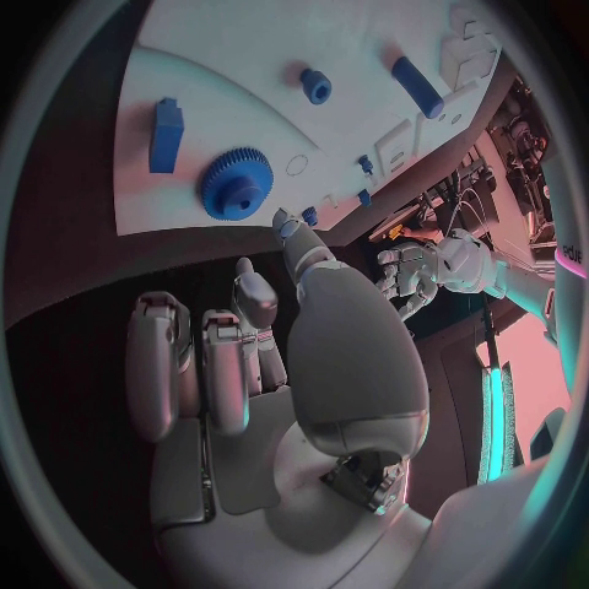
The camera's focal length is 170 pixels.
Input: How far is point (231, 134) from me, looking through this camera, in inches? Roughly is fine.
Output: 3 inches
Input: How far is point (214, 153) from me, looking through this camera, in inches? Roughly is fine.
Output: 4 inches
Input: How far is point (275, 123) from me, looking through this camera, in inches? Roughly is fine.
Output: 4 inches
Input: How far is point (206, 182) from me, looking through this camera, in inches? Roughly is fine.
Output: 4 inches
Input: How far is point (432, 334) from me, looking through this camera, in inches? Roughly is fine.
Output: 83 inches
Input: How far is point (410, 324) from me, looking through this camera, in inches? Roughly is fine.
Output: 92 inches
